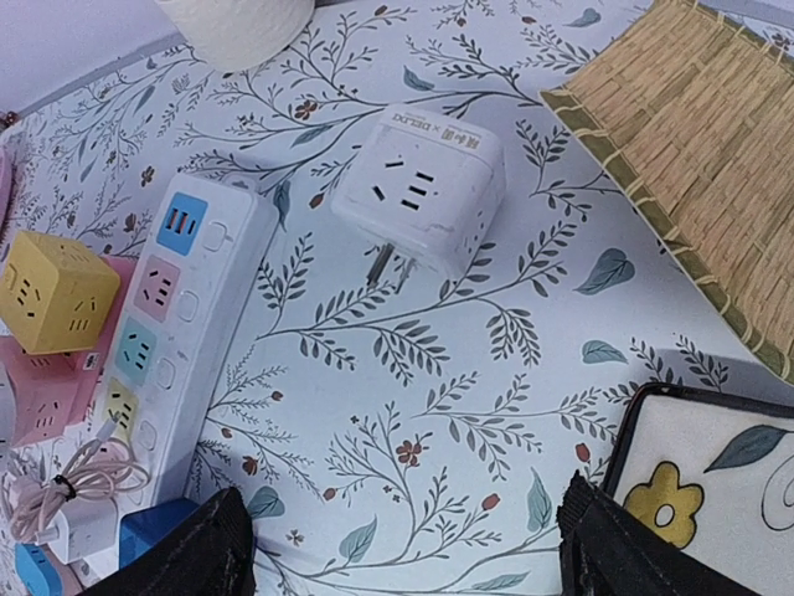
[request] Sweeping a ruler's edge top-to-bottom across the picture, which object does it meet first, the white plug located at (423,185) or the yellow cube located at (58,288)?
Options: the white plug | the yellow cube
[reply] the white plug
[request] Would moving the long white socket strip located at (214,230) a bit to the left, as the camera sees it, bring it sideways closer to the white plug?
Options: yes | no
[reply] no
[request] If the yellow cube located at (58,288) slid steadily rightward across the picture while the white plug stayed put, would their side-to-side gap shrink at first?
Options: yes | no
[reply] yes
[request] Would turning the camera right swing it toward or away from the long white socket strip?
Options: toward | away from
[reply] away from
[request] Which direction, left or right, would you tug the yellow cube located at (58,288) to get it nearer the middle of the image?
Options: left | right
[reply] right
